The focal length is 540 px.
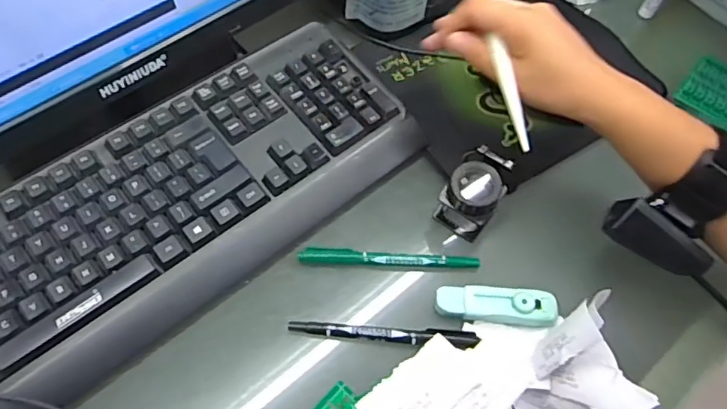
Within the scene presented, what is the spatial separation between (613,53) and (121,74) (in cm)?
46.8

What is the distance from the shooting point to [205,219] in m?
0.403

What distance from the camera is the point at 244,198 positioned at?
0.413 meters

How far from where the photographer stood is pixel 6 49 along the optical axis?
1.131 ft

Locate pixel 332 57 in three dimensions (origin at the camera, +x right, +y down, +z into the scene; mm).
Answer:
(-28, -131, 483)

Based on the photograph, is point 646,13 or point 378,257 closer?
point 378,257

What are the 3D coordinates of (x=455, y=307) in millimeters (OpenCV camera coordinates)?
(67, 75, 400)

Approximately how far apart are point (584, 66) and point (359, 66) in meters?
0.194

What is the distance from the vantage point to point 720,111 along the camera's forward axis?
1.636ft

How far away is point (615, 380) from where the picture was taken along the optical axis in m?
0.364

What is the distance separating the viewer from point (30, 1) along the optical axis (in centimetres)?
33.9

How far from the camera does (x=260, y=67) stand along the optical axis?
46.7 centimetres

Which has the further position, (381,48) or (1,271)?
(381,48)

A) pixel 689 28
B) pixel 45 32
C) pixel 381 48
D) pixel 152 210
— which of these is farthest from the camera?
pixel 689 28

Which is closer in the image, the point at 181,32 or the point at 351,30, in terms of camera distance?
the point at 181,32

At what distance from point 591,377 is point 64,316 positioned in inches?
13.93

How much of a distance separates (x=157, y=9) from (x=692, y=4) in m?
0.545

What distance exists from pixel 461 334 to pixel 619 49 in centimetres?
35.1

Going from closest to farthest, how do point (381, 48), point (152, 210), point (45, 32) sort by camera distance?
1. point (45, 32)
2. point (152, 210)
3. point (381, 48)

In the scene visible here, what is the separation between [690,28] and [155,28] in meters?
0.548

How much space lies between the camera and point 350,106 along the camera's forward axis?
46.3 centimetres

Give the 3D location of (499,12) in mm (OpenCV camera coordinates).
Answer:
(98, -138, 394)

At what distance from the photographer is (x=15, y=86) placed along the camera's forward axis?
14.14 inches
